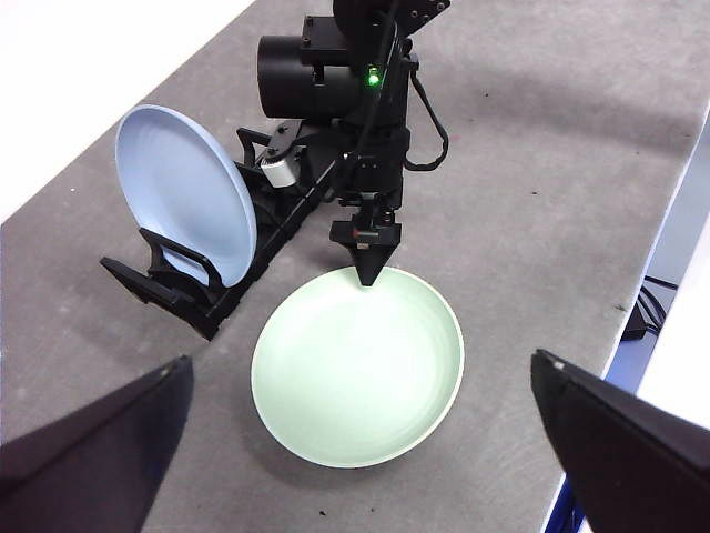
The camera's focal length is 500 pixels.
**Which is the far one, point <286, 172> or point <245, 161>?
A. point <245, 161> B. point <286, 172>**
A

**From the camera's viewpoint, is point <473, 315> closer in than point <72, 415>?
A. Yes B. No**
B

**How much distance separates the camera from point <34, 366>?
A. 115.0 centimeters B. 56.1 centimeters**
B

